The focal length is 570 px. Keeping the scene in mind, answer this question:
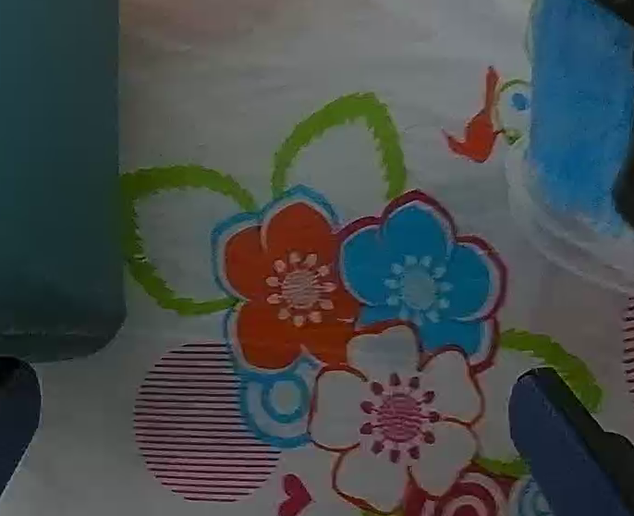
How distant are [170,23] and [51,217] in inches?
3.31

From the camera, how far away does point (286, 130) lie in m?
0.145

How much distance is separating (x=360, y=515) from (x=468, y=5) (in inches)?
5.77

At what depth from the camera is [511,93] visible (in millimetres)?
153

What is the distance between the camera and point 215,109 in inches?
5.73

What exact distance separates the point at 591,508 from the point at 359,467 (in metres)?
0.060

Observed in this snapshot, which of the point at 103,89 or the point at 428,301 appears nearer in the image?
the point at 103,89

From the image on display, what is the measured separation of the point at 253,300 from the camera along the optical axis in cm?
13.5

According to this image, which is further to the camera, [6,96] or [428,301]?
[428,301]

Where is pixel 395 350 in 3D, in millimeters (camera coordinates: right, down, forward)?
(19, 22, 135)

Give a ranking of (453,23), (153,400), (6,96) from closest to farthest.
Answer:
(6,96) → (153,400) → (453,23)

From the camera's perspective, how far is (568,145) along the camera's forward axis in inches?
4.18

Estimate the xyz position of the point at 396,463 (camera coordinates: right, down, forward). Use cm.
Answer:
(1.9, 4.9, 12.9)

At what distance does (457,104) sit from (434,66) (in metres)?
0.013

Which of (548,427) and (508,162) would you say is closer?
(548,427)

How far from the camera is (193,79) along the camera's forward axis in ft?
0.483

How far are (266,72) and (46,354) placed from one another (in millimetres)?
94

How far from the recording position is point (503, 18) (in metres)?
0.159

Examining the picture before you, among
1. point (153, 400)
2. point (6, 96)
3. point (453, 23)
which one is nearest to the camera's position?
point (6, 96)

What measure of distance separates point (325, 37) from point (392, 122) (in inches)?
1.26

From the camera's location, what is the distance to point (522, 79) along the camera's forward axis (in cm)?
15.5

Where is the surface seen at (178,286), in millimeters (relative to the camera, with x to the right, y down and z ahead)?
(-33, 7, 135)

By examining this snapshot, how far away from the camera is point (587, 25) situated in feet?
0.282
